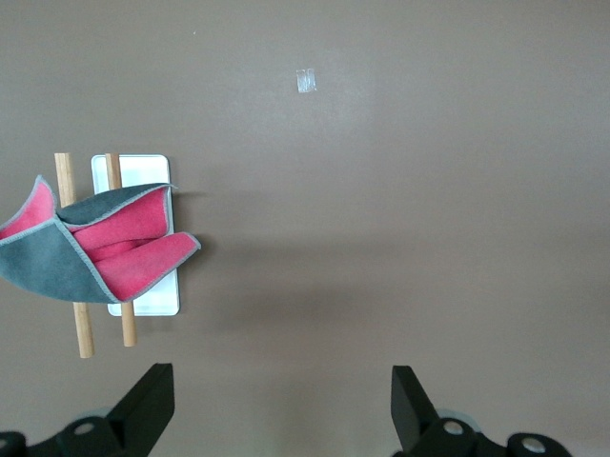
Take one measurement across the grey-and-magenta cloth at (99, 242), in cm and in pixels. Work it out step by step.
Real span ~ 12.2 cm
Edge pixels: (96, 301), (102, 192)
Span in pixels = sqrt((102 - 96)**2 + (301 - 192)**2) = 109 px
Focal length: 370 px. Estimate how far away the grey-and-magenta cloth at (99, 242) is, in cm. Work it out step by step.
Distance from the camera = focal length * real span / span in pixels = 370 * 12.2 / 109 = 41.4 cm
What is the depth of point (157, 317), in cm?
56.5
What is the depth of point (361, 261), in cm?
55.3
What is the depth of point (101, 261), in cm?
41.7
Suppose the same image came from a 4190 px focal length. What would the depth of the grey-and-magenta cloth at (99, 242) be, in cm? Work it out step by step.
Distance from the camera = focal length * real span / span in pixels = 4190 * 12.2 / 109 = 469.0 cm
